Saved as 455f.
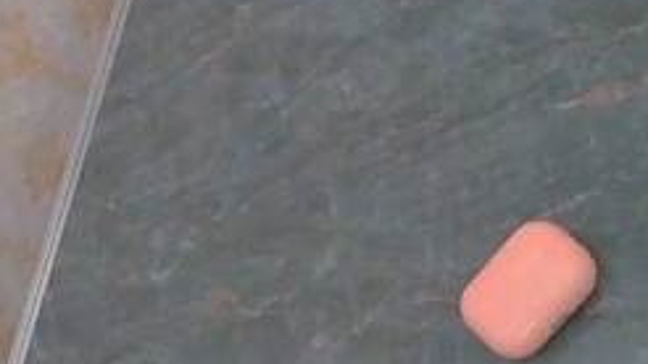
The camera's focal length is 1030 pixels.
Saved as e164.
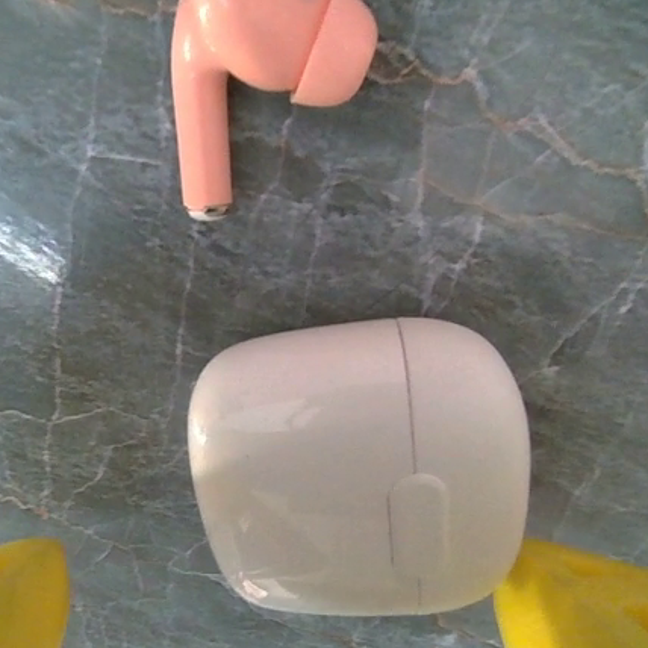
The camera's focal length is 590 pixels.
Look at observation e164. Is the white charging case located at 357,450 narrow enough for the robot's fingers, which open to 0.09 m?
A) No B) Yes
B)
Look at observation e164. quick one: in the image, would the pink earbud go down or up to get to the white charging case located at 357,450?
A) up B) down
B)
